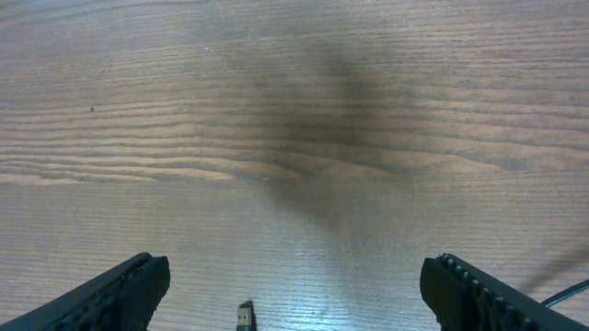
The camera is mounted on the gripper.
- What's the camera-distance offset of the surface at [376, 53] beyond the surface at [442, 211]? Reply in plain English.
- The gap is 3.8 cm.
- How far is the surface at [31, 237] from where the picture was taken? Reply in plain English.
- It's about 28.1 cm away.
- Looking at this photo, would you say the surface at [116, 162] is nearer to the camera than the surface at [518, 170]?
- nope
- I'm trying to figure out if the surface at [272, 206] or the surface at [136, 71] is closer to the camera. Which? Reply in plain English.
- The surface at [272, 206] is nearer the lens.
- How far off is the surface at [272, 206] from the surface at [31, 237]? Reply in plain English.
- About 23.6 cm apart.
